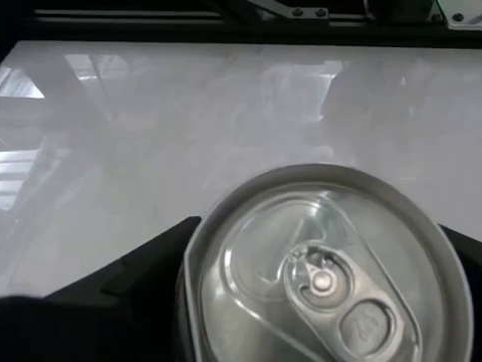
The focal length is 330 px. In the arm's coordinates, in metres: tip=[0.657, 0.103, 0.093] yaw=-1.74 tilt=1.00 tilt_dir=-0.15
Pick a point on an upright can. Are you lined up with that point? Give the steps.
Upright can: pixel (323, 277)
Going straight down, the gripper lands at: (301, 236)
Gap right in the image ≈ 0.001 m
Gap up in the image ≈ -0.025 m
Image right, in the arm's axes = (cos(yaw), sin(yaw)) = (cos(-1.74), sin(-1.74)) = (-0.168, -0.986)
Image up, in the arm's axes = (-sin(yaw), cos(yaw)) = (0.986, -0.168)
Move = gap right × image right + gap up × image up = 0.001 × (-0.168, -0.986) + (-0.025) × (0.986, -0.168) = (-0.025, 0.003) m
Target = tip + move = (0.657, 0.103) + (-0.025, 0.003) = (0.632, 0.106) m
Distance to move = √((-0.025)² + 0.003²) = 0.025 m
Lined up (within 0.02 m)? 0.025 ≥ 0.02, so no
